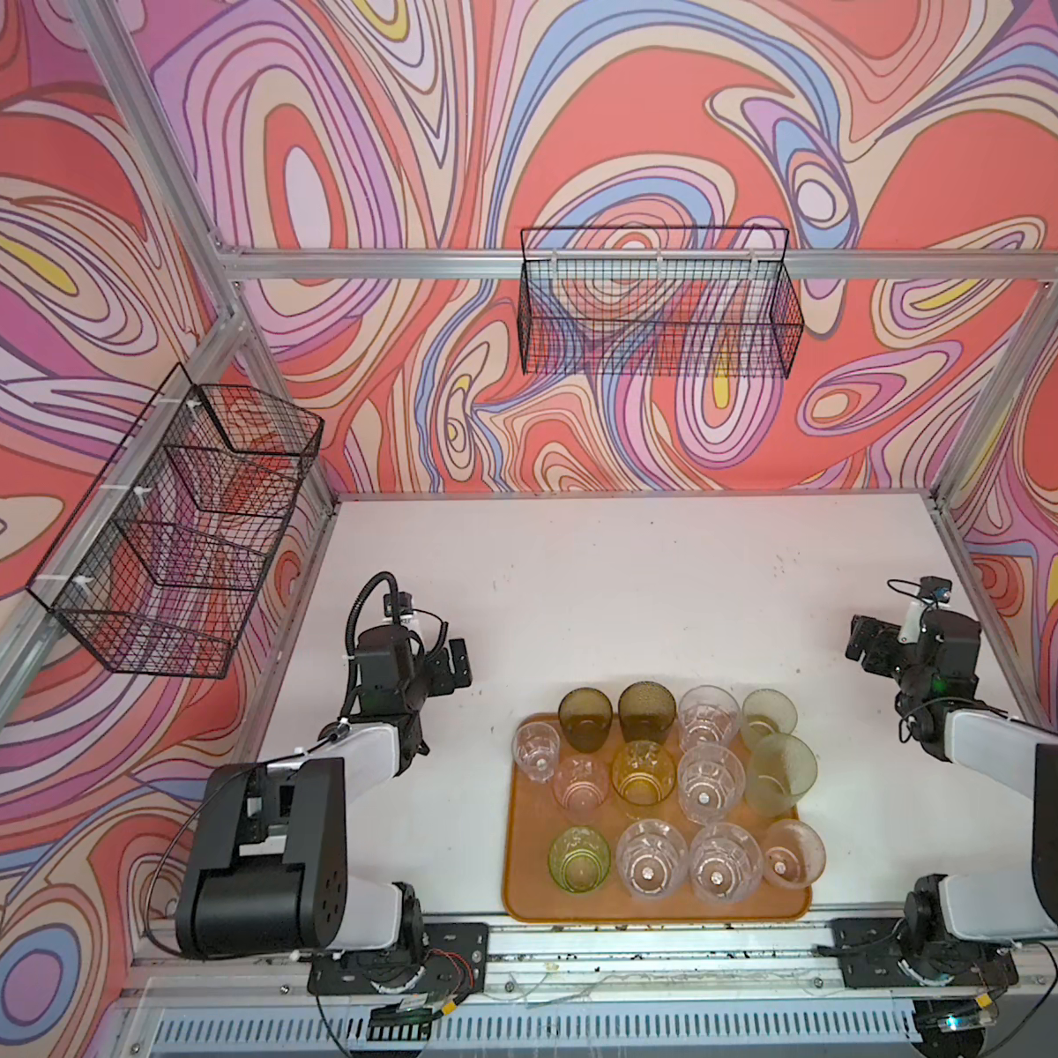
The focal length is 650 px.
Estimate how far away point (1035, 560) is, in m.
1.011
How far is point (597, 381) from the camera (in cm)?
109.2
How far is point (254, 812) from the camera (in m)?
0.491
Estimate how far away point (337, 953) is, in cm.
61.1
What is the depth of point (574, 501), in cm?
126.0
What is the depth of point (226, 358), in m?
0.892
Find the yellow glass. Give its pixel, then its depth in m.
(644, 773), 0.879 m
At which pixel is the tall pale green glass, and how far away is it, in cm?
(780, 770), 87.6 cm
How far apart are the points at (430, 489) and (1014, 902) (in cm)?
108.6
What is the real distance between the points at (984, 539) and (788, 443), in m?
0.384
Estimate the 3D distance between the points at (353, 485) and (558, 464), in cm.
40.2
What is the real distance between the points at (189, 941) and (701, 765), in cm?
56.7
